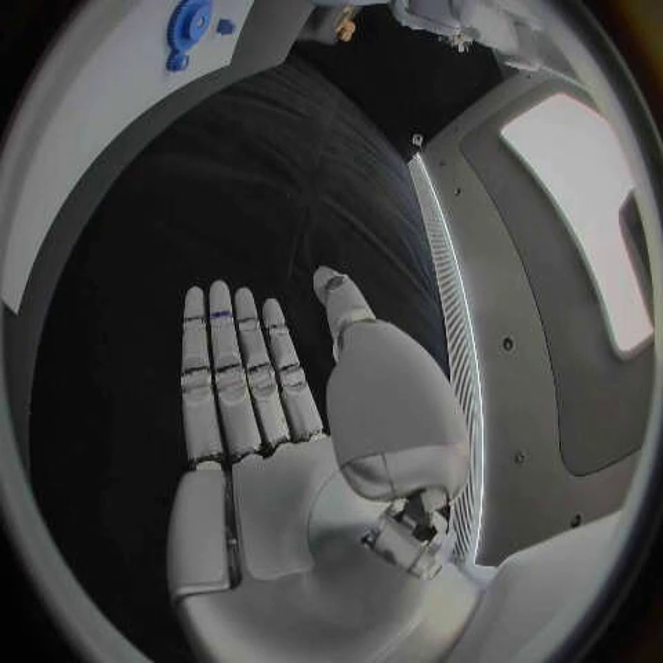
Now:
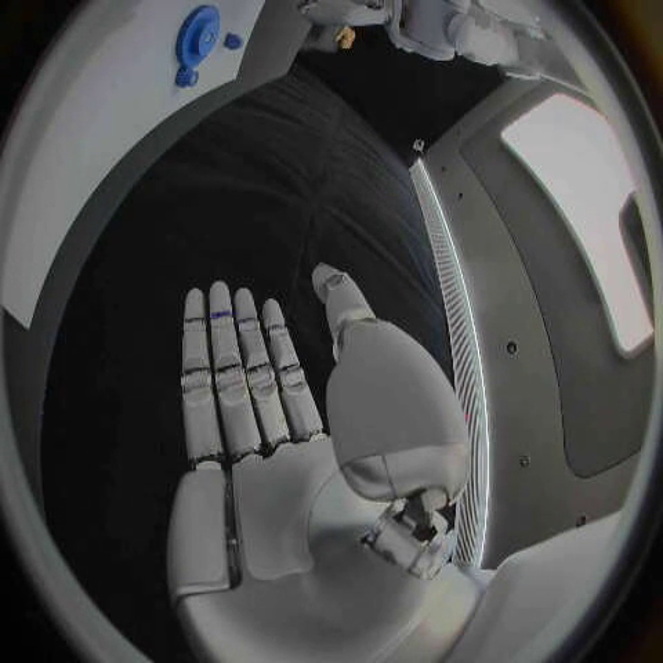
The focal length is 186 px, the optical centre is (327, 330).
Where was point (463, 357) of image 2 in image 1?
[459, 354]
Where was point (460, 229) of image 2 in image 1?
[458, 227]
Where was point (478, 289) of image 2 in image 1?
[476, 287]
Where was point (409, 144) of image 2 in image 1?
[407, 138]
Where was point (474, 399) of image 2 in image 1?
[470, 397]
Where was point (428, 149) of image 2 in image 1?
[427, 144]
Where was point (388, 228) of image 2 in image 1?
[386, 223]
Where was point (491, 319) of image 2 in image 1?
[488, 317]
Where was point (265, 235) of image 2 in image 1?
[261, 228]
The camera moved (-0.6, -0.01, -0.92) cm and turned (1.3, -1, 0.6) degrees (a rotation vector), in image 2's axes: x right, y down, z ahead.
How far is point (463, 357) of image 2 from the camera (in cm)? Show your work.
In image 1: (459, 354)
Lens distortion: too large to triangulate
Depth by eye ≈ 120.7 cm
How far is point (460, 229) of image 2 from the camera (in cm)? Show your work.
In image 1: (458, 227)
Lens distortion: too large to triangulate
Depth by eye ≈ 146.7 cm
